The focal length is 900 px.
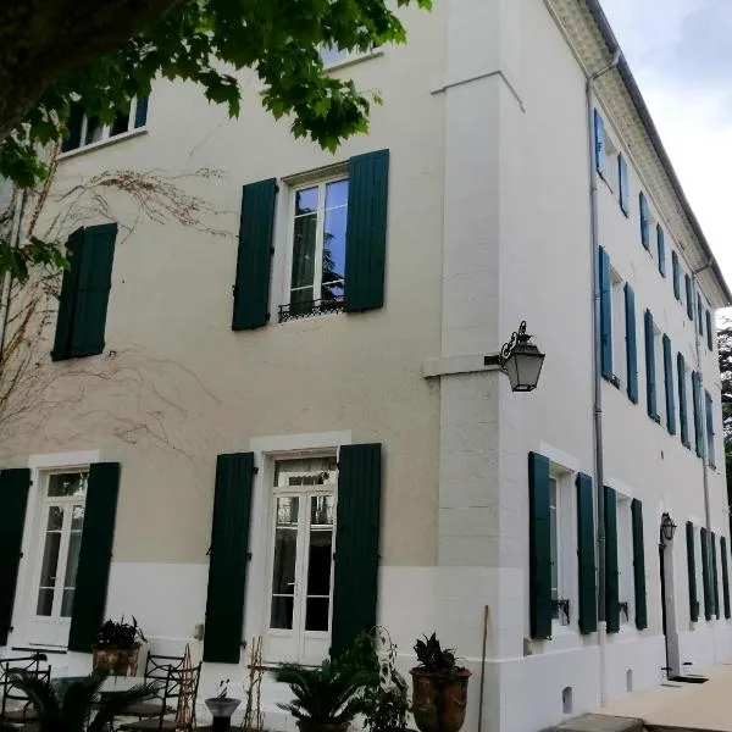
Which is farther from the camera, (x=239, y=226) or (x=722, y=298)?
(x=722, y=298)

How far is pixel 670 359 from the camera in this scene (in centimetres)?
1558

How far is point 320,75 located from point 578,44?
5877mm

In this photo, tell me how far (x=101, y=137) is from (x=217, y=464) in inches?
200

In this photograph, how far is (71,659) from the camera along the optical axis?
369 inches

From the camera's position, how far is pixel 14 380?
11.0 metres

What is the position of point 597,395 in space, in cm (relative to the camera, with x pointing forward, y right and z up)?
(1071, 275, -36)

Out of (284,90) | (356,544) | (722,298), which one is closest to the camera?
(284,90)

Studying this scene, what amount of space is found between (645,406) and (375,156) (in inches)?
259

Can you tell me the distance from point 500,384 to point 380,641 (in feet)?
8.12

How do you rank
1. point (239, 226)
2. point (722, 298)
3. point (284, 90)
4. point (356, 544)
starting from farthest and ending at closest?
point (722, 298) > point (239, 226) > point (356, 544) > point (284, 90)

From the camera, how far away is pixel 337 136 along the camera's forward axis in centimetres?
690

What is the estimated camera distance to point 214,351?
9.64 m

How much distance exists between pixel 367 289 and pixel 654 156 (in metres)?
8.24

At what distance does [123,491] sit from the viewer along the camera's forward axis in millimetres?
9773

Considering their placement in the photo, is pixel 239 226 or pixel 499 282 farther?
pixel 239 226

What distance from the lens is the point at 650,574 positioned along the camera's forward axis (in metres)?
12.9

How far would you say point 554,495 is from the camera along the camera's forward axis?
9.87 m

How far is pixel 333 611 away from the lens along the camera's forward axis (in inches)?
318

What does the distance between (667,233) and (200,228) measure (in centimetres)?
1034

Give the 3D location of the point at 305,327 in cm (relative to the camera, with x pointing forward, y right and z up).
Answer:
(908, -61, 39)

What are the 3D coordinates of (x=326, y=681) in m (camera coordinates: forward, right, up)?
(6.84, -0.30, -2.40)

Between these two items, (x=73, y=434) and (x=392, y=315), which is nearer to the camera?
(x=392, y=315)
